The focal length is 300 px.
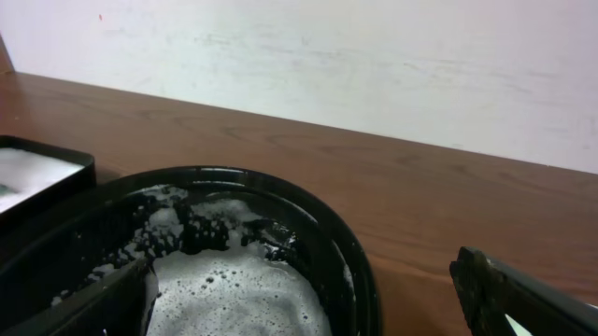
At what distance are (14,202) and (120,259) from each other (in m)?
0.149

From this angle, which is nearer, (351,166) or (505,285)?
(505,285)

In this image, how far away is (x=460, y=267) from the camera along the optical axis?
0.303 ft

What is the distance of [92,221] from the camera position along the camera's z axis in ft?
1.081

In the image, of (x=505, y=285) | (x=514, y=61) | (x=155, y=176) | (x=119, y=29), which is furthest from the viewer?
(x=119, y=29)

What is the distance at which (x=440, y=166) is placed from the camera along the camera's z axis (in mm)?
518

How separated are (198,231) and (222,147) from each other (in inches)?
8.34

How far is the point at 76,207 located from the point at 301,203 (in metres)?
0.258

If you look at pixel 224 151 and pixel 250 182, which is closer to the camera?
pixel 250 182

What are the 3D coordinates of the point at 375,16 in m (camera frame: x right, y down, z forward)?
(0.135, -0.257, 0.514)

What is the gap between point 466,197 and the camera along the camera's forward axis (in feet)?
1.447

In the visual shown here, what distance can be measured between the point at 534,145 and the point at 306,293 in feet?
1.685

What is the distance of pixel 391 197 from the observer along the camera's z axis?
42.9cm

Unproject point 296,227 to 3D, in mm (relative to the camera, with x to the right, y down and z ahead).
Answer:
(0, 70, 352)

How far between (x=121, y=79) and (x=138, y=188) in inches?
18.46

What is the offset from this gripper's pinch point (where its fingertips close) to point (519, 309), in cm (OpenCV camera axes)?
(5.1, -0.2, -2.6)

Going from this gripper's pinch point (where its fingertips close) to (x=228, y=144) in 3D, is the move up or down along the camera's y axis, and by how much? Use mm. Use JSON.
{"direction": "up", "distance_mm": 75}

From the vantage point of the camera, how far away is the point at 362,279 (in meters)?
0.289

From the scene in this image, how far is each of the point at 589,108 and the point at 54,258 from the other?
2.484ft

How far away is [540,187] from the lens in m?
0.478

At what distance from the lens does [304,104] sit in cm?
62.5

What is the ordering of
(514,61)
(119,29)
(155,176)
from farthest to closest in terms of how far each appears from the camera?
1. (119,29)
2. (514,61)
3. (155,176)

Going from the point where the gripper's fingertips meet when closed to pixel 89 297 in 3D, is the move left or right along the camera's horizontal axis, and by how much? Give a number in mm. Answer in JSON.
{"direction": "left", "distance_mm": 48}

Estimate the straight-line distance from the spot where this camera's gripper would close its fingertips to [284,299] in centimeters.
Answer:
20.1

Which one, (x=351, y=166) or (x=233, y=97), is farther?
(x=233, y=97)

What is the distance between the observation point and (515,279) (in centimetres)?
7.0

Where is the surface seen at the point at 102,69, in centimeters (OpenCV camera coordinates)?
(-46.5, -23.4, 72.1)
